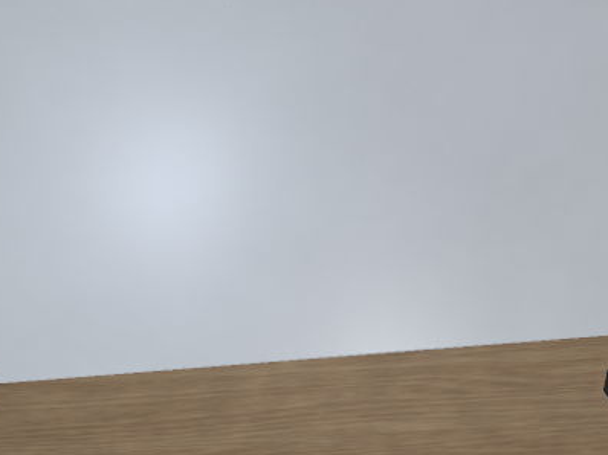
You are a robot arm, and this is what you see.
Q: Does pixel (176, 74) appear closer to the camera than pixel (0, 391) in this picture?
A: Yes.
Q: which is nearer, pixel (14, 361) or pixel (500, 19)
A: Pixel (500, 19).
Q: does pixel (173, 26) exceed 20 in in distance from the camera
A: No.
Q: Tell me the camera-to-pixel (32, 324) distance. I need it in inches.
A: About 8.9 in.
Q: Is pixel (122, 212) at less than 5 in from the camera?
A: No.
